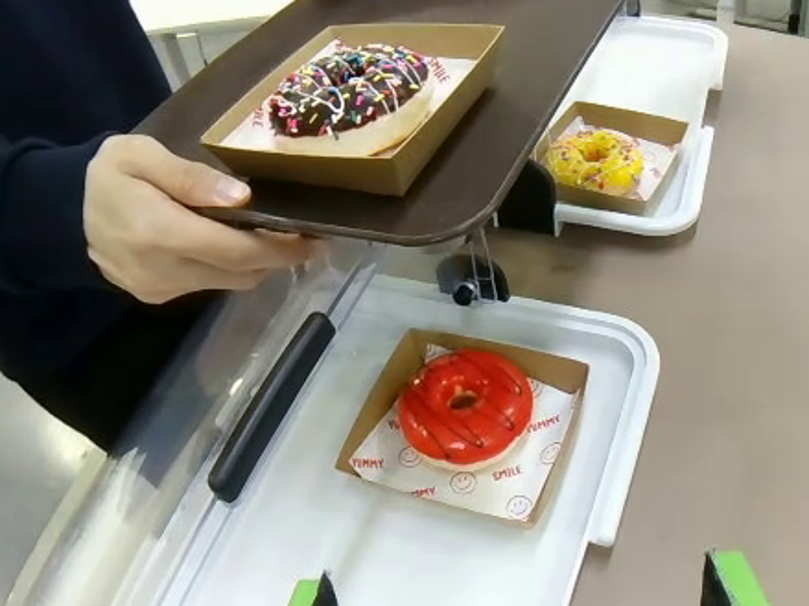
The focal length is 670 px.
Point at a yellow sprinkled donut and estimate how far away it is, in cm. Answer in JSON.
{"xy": [592, 159], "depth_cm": 62.4}
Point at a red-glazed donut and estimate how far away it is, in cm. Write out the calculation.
Pixel: (465, 407)
Opposite edges: (424, 455), (508, 359)
Apparent span = sqrt((508 - 424)**2 + (455 - 359)**2) = 128 px
Physical span ~ 9.2 cm
Distance = focal length * physical span / apparent span = 670 * 9.2 / 128 = 48.2 cm
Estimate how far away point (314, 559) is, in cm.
42.5
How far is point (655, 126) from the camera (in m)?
0.659
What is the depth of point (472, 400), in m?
0.460
